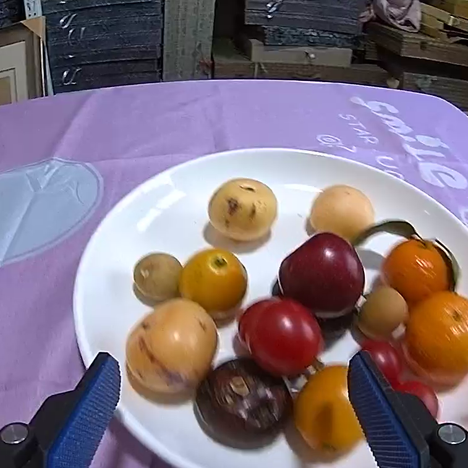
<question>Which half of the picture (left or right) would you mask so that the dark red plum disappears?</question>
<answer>right</answer>
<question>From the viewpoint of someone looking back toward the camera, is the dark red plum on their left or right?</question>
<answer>left</answer>
